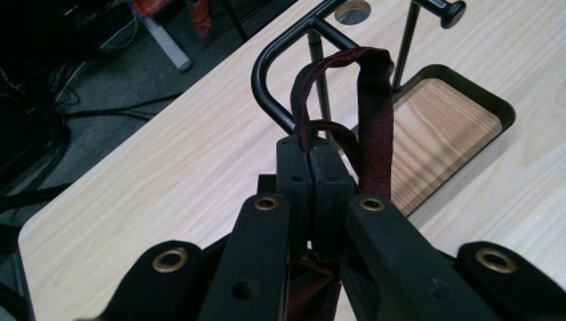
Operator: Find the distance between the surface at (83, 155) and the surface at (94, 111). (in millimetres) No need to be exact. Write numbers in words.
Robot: two hundred twenty-seven millimetres
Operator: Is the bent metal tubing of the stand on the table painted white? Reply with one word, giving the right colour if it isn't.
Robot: Black
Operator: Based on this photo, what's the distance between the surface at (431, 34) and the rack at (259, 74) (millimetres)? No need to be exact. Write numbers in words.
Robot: three hundred six millimetres
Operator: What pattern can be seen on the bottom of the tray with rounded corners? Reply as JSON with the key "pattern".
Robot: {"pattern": "wood grain"}
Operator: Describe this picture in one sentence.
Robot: A gripper is holding a dark red strap above a pale table, next to a metal stand with a tray at its base.
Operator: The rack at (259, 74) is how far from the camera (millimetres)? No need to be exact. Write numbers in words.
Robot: one hundred forty-four millimetres
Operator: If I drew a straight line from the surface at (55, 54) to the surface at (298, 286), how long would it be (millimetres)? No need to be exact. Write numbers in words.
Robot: one thousand eight hundred thirty-seven millimetres
